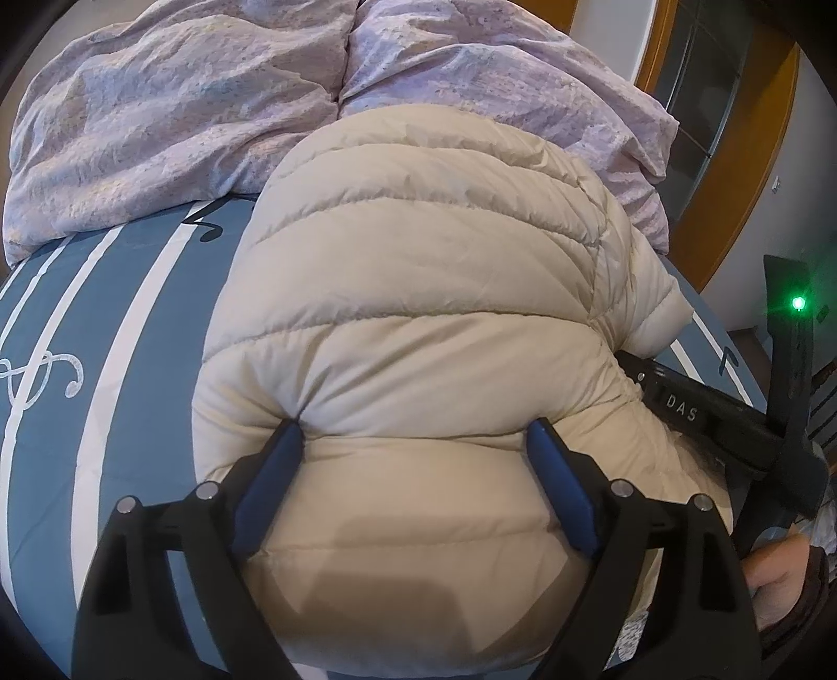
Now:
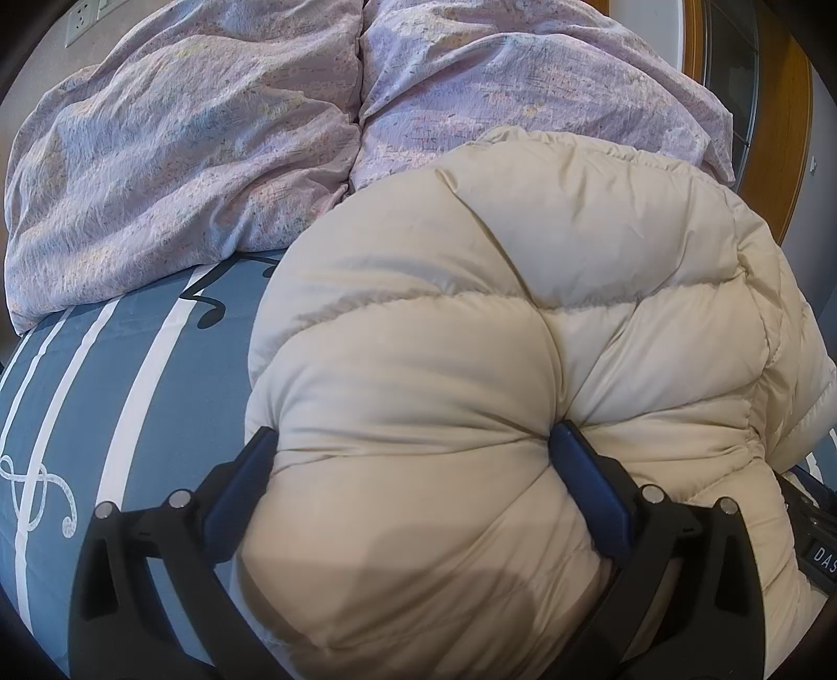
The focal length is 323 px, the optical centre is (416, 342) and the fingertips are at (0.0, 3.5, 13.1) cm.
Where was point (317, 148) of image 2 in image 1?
[305, 118]
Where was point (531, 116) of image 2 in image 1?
[469, 108]
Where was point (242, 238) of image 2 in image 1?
[237, 181]
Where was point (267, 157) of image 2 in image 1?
[266, 121]
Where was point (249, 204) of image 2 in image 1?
[248, 155]
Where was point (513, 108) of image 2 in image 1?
[457, 101]
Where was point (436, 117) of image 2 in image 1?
[397, 103]
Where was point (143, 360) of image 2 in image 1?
[151, 265]
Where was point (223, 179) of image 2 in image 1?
[230, 134]
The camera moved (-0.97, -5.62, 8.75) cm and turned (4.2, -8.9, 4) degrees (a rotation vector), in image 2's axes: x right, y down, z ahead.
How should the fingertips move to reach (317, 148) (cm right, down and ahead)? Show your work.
In image 1: (305, 118)
Lens distortion: too large to triangulate
Estimated depth ≈ 25.0 cm
Right of the camera ≈ -9.1 cm
Down from the camera ≈ -18.0 cm
Offset = (right, down, depth) − fingertips = (-9.1, -18.0, 25.0) − (0.0, 3.5, 13.1) = (-9.1, -21.5, 11.9) cm
Between the fingers? no
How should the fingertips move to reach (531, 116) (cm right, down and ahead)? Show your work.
In image 1: (469, 108)
Lens distortion: too large to triangulate
Estimated depth ≈ 21.9 cm
Right of the camera ≈ 10.1 cm
Down from the camera ≈ -19.9 cm
Offset = (right, down, depth) − fingertips = (10.1, -19.9, 21.9) − (0.0, 3.5, 13.1) = (10.1, -23.4, 8.8) cm
Between the fingers? no
